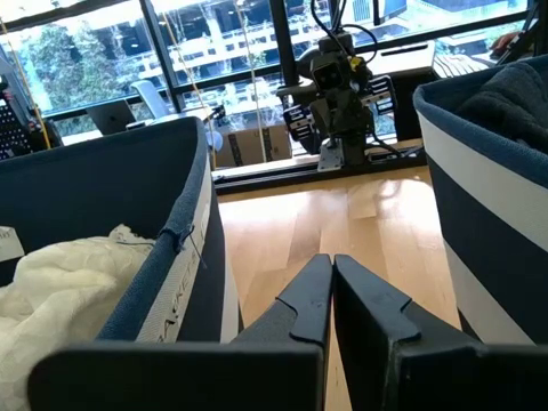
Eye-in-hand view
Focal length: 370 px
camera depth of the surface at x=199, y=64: 3.378 m
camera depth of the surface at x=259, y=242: 0.647 m
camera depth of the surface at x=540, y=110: 0.223 m
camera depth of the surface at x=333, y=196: 0.747 m
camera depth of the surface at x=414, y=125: 1.082 m
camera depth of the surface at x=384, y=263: 0.516 m
